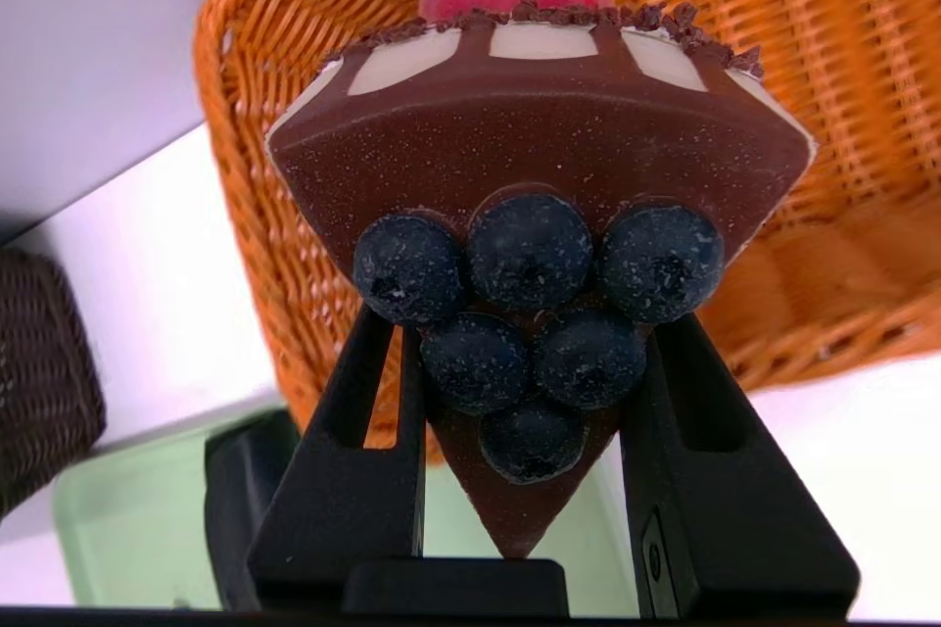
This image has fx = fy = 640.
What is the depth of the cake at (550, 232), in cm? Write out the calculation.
True size: about 5.1 cm
Edge pixels: (396, 323), (775, 102)
Size in the image = sqrt((775 - 396)^2 + (323 - 102)^2) = 439 px
Distance = focal length * true size / size in the image = 640 * 5.1 / 439 = 7.4 cm
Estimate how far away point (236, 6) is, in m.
0.251
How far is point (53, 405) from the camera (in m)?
0.392
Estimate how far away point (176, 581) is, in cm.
39.8
